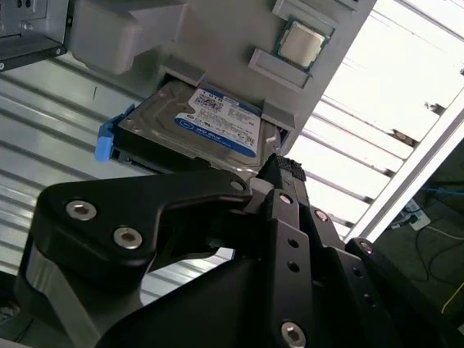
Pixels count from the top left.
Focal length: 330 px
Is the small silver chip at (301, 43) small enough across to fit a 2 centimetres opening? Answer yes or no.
no
